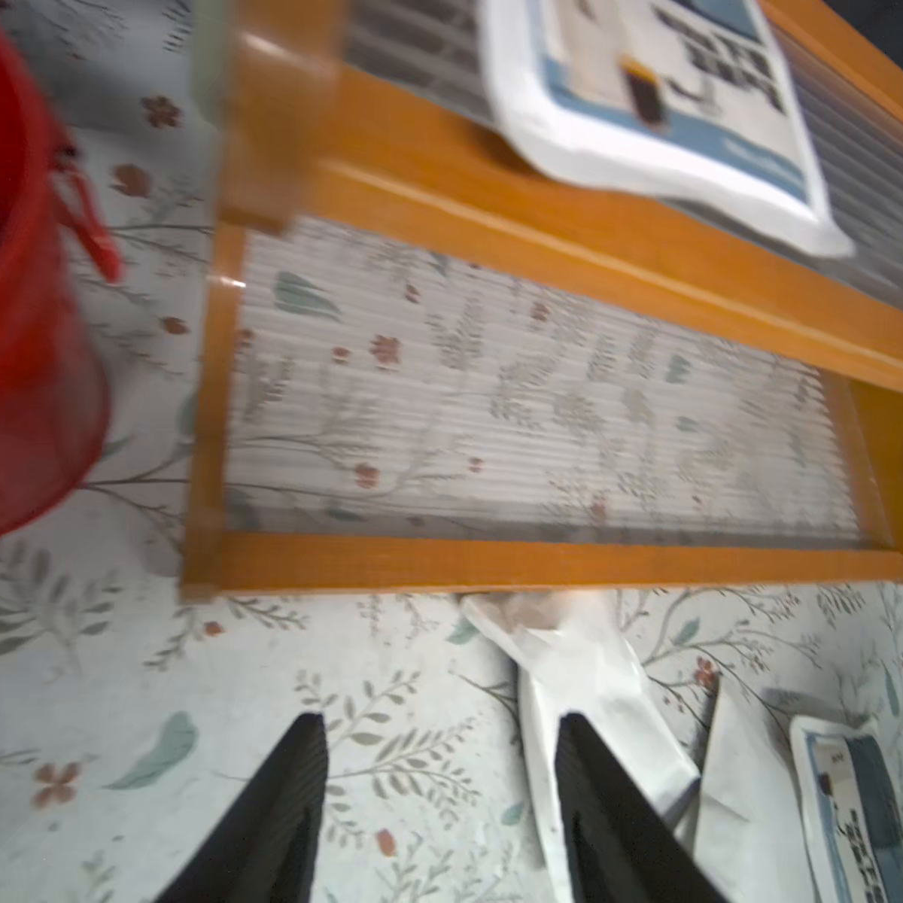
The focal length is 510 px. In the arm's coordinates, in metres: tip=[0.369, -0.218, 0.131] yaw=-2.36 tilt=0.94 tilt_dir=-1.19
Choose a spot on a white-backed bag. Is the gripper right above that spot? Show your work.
White-backed bag: at (642, 95)
Where the gripper would land: (294, 698)
Gap right in the image ≈ 0.011 m
Gap up in the image ≈ 0.099 m
Image right, in the arm's axes = (cos(yaw), sin(yaw)) = (cos(-2.36), sin(-2.36)) = (-0.710, -0.704)
Image up, in the arm's axes = (-sin(yaw), cos(yaw)) = (0.704, -0.710)
Move = gap right * image right + gap up * image up = 0.011 * (-0.710, -0.704) + 0.099 * (0.704, -0.710) = (0.062, -0.078) m
Goal = tip + move = (0.369, -0.218) + (0.062, -0.078) = (0.431, -0.296) m
Distance to move = sqrt(0.062^2 + (-0.078)^2) = 0.100 m
Lined up (within 0.02 m)? 0.100 >= 0.02, so no
